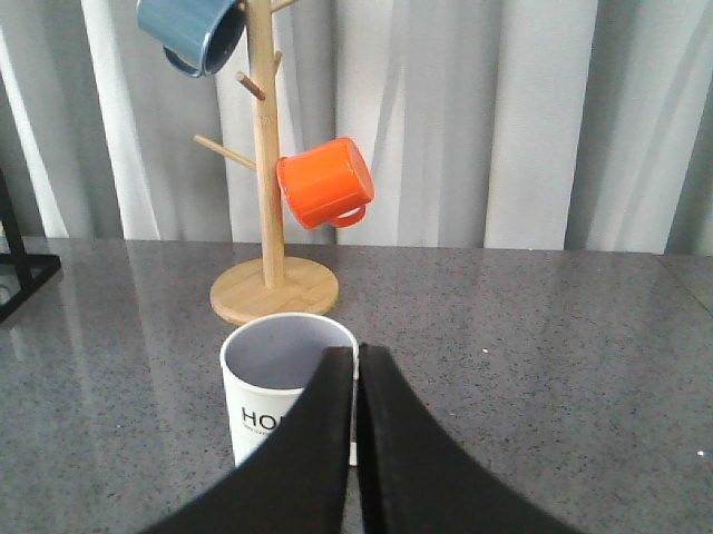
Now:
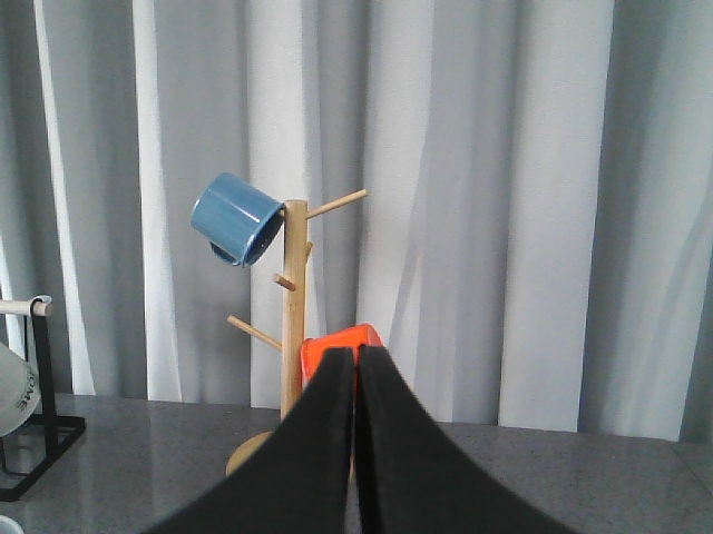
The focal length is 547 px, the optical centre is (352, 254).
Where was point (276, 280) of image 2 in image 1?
[241, 80]
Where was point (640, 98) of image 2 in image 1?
out of view
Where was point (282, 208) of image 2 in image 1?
[241, 1]
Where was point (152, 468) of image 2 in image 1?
[133, 297]
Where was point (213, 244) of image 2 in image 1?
[167, 49]
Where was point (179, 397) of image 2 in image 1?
[157, 236]
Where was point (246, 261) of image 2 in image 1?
[207, 68]
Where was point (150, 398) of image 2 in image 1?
[127, 238]
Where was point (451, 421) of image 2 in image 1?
[437, 245]
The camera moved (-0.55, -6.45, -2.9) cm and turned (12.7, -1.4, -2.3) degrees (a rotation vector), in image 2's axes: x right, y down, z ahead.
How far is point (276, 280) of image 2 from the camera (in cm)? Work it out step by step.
Same point in image 1: (241, 80)
Lens distortion: small
Without the rotation = (241, 80) rotated by (-12.7, 1.4, 2.3) degrees = (264, 203)
Shift in y = 203 − 280 = -77 px
Pixels from centre = 203 − 254 = -51 px
Depth = (focal length × move down − pixels from centre × move ahead) / shift = (547 × (-6.45) − (-51) × (-2.9)) / (-77) = (-3528.15 − 147.9) / (-77) = -3676.05 / (-77) = 47.7 cm
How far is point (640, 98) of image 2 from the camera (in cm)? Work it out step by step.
Same point in image 1: out of view, so can't triangulate
Depth by eye ≈ 59.2 cm
